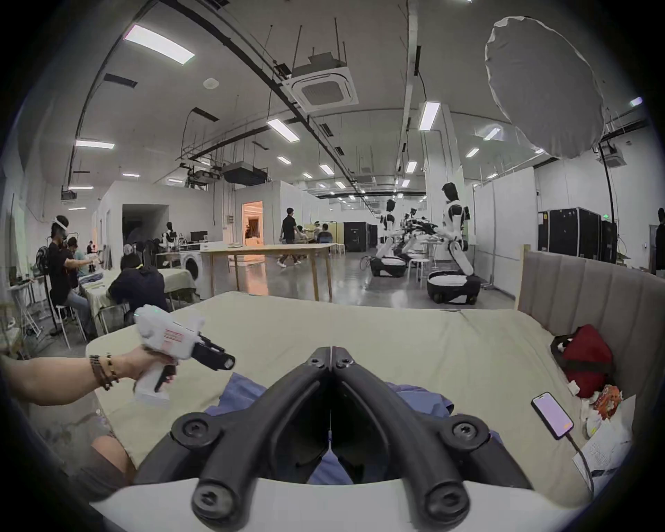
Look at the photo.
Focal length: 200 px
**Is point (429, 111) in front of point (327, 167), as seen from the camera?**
Yes.

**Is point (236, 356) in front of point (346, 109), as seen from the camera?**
Yes.

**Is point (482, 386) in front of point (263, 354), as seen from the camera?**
Yes.

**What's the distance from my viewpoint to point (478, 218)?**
~10 feet.

